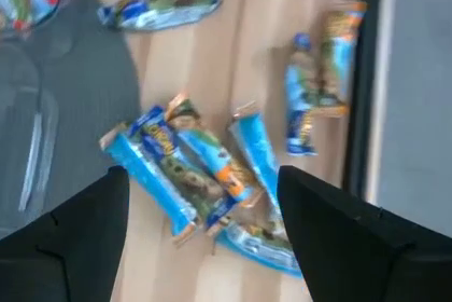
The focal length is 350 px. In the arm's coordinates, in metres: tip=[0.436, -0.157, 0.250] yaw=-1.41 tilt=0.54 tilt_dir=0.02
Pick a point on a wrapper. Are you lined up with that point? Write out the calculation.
Wrapper: pixel (160, 10)
Going straight down, the gripper lands at: (170, 184)
Error right in the image ≈ -0.010 m
Error up in the image ≈ 0.178 m
Image right, in the arm's axes = (cos(yaw), sin(yaw)) = (cos(-1.41), sin(-1.41)) = (0.160, -0.987)
Image up, in the arm's axes = (-sin(yaw), cos(yaw)) = (0.987, 0.160)
Move = error right × image right + error up × image up = -0.010 × (0.160, -0.987) + 0.178 × (0.987, 0.160) = (0.174, 0.038) m
Goal = tip + move = (0.436, -0.157) + (0.174, 0.038) = (0.610, -0.119) m
Length of the move = √(0.174² + 0.038²) = 0.178 m
Lined up (within 0.02 m)? 0.178 ≥ 0.02, so no
